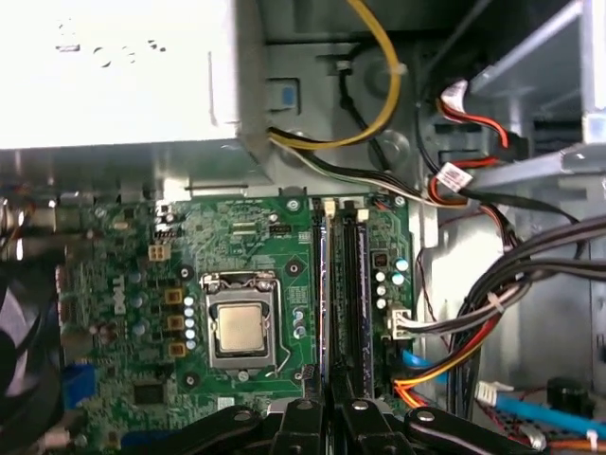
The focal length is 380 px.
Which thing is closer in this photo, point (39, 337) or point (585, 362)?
point (39, 337)

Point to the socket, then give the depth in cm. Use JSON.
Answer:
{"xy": [238, 328], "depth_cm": 25.4}

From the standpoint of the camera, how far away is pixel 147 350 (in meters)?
0.260

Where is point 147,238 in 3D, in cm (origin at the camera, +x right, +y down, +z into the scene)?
(-10.6, 0.4, 25.8)

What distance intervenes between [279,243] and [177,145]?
143 mm

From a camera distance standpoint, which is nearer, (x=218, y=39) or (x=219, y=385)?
(x=218, y=39)

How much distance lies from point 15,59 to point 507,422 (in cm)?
28.7

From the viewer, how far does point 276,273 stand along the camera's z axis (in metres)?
0.259

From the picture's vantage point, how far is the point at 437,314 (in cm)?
27.4

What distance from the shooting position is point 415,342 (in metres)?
0.268

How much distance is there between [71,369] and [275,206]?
0.176 m

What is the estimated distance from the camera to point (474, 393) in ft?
0.665

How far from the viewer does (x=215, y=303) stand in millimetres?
254

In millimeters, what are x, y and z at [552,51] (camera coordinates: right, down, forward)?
(101, -73, 150)

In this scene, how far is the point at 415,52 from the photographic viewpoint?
0.859ft

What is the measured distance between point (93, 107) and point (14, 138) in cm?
2.7

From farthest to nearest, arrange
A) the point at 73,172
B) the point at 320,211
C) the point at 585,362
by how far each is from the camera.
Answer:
the point at 585,362
the point at 320,211
the point at 73,172

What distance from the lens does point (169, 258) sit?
0.258m
